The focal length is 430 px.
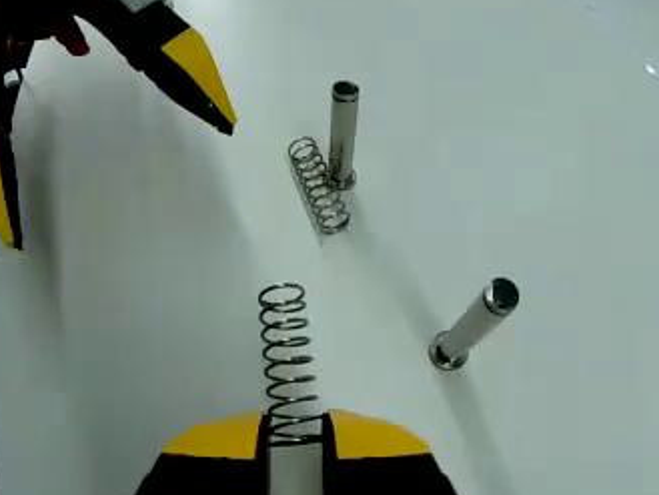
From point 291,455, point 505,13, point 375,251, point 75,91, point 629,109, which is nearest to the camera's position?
point 291,455

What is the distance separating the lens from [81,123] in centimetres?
23.0

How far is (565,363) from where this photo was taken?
0.546 feet

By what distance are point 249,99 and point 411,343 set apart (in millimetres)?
170

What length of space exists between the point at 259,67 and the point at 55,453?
25.3 centimetres

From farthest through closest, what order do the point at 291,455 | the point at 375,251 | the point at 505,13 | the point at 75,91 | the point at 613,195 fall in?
1. the point at 505,13
2. the point at 75,91
3. the point at 613,195
4. the point at 375,251
5. the point at 291,455

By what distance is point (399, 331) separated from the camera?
173mm

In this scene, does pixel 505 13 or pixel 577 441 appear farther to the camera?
pixel 505 13

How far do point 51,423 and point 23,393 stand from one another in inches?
0.83

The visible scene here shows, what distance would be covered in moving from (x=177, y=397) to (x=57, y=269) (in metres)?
0.091

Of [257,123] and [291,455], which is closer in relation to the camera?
[291,455]

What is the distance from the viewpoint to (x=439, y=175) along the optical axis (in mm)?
218

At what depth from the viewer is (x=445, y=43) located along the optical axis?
0.289 meters

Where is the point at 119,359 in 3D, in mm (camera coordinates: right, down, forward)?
(-87, 49, 159)

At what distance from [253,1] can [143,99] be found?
14.7 cm

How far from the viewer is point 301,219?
200 mm

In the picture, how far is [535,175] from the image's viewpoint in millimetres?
223

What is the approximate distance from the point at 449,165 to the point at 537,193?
54 mm

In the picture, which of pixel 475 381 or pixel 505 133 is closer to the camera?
pixel 475 381

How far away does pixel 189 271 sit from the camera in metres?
0.182

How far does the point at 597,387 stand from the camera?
0.160m

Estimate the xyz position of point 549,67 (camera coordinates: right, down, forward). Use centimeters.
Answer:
(18.0, -14.0, 28.6)

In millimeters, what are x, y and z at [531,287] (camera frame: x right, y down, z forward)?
(97, 20, 186)
